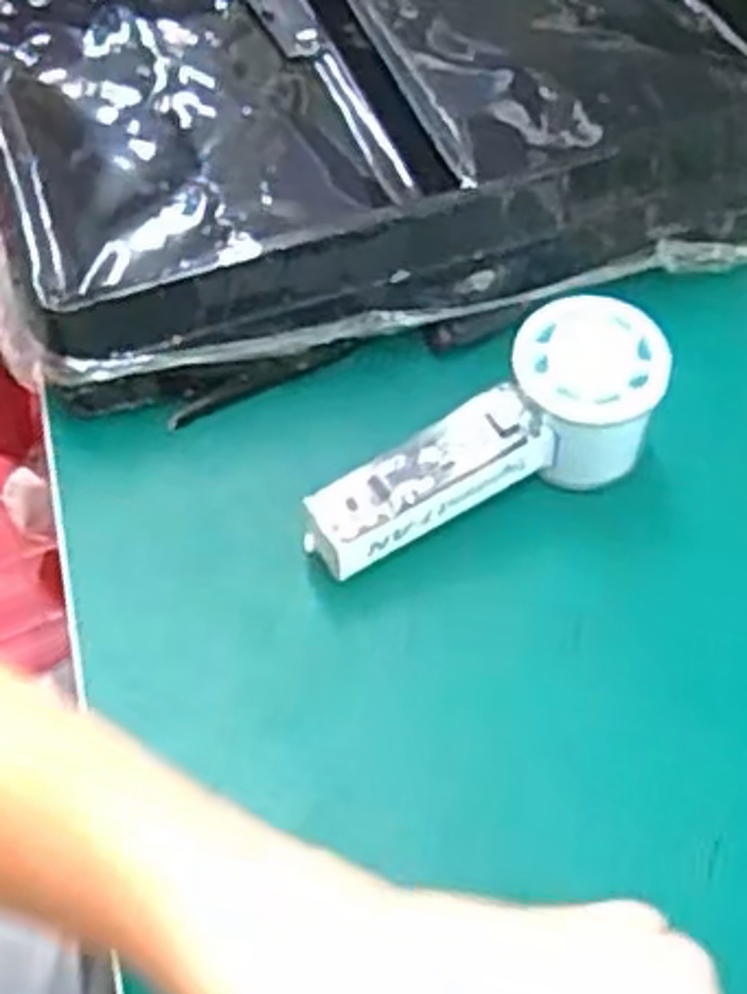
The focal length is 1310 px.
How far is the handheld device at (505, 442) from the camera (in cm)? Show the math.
Edges: (334, 581), (654, 322)
Physical span ~ 16.2 cm
Span in the image = sqrt((654 - 334)**2 + (581 - 322)**2) = 412 px
Depth = focal length * physical span / span in the image = 1310 * 16.2 / 412 = 51.5 cm
